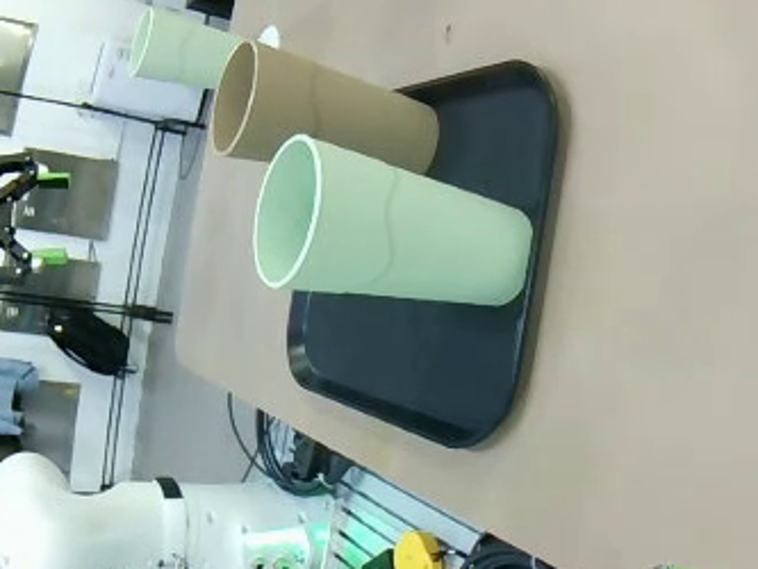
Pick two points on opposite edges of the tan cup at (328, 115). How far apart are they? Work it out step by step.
Real span ≈ 16.9 cm
Edges: (218, 95), (437, 135)
Apparent span = sqrt((437 - 218)^2 + (135 - 95)^2) = 223 px
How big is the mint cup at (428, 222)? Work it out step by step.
Real span ≈ 17.1 cm
Edges: (257, 208), (532, 231)
Apparent span = sqrt((532 - 257)^2 + (231 - 208)^2) = 276 px
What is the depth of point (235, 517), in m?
0.98
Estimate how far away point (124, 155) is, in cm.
398.9
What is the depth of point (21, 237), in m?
3.82
